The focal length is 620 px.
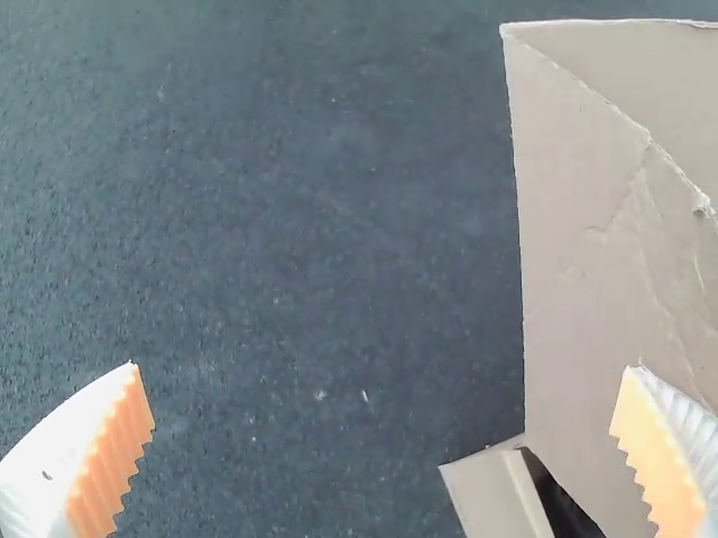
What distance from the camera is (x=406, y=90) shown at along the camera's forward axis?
0.34 meters

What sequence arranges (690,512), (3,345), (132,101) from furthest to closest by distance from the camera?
1. (132,101)
2. (3,345)
3. (690,512)

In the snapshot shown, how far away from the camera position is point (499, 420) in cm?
27.8

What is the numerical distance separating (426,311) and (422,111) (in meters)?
0.12

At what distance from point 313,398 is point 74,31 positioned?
27.8 centimetres

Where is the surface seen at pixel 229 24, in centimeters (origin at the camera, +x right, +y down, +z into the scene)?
(-9.6, -15.7, 33.9)

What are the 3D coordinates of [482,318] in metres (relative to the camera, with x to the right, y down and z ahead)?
(0.046, 0.018, 0.295)

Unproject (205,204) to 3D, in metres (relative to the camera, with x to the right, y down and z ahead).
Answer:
(-0.089, -0.037, 0.292)

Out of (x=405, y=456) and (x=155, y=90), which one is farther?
(x=155, y=90)

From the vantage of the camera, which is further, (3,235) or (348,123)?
(348,123)

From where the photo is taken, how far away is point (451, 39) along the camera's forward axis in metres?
0.36

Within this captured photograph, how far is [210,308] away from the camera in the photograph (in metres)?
0.27

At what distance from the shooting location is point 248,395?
0.26 m

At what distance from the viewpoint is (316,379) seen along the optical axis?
10.66 inches

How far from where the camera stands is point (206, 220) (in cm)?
28.9

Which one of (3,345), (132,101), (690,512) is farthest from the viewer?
(132,101)

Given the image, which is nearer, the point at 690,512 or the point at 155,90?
the point at 690,512

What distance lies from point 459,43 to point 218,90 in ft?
0.50

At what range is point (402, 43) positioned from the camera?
353 millimetres

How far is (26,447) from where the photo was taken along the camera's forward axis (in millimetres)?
91

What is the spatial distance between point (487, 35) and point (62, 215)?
280 millimetres

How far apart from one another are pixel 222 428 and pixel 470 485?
10.8cm

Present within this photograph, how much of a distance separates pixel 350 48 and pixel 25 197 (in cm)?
20.8
